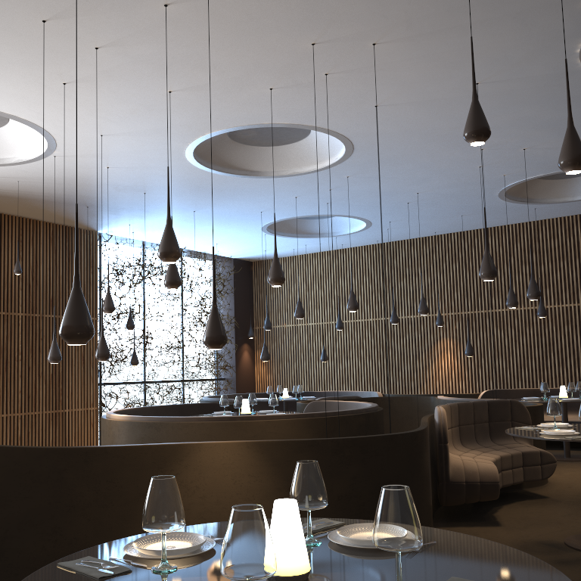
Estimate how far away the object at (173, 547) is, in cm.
242.1
